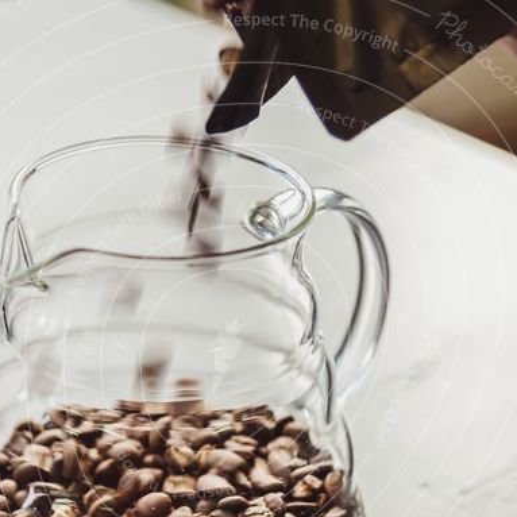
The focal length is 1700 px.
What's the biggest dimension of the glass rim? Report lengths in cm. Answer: Around 8.0 centimetres.
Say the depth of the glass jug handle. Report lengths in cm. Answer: Around 50.3 centimetres.
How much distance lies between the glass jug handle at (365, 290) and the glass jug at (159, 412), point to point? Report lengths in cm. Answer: Around 7.3 centimetres.
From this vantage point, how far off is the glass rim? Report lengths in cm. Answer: Around 49.2 centimetres.
